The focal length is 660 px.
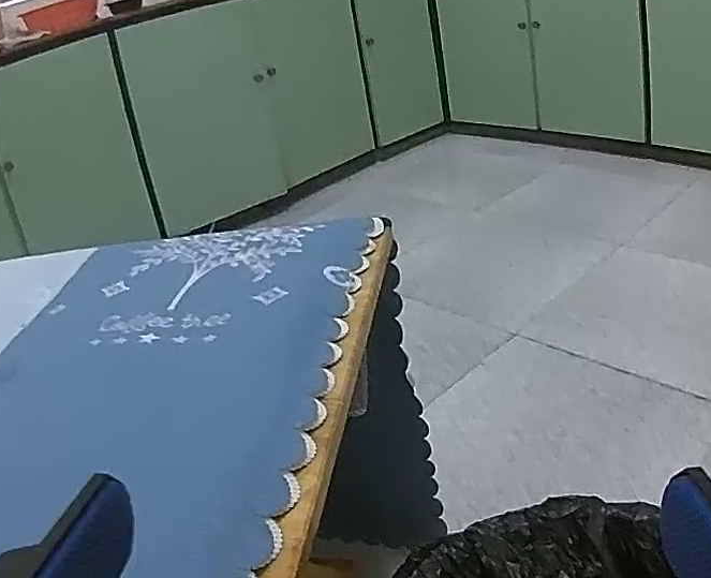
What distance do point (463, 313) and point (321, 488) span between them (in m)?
1.133

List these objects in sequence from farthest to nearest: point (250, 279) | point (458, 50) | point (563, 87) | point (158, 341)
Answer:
point (458, 50) → point (563, 87) → point (250, 279) → point (158, 341)

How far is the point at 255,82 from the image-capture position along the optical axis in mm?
2103

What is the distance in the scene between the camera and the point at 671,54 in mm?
1895

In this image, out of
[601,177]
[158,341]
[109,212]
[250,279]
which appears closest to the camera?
[158,341]

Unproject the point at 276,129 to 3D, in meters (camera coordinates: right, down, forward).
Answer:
(-0.274, -0.544, 2.202)

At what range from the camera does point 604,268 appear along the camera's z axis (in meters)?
1.529

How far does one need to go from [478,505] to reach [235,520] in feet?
2.299

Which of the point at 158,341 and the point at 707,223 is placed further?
the point at 707,223

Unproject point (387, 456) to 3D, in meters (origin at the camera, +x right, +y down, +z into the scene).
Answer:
(0.040, 0.213, 0.822)

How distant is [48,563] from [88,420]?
38.5 centimetres

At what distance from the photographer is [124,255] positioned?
2.321 ft

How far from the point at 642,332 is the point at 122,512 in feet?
4.331

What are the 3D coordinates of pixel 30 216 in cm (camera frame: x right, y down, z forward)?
(-92.8, -20.6, 171.2)

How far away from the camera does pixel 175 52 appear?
1.878 meters

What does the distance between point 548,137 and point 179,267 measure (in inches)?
82.65

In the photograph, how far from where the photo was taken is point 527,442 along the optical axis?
3.484 feet

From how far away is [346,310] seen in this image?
1.756ft

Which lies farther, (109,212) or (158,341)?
(109,212)

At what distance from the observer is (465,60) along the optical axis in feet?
8.400

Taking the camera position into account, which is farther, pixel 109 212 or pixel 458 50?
pixel 458 50

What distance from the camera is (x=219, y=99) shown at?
202.9cm

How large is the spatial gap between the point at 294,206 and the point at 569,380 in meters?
1.356
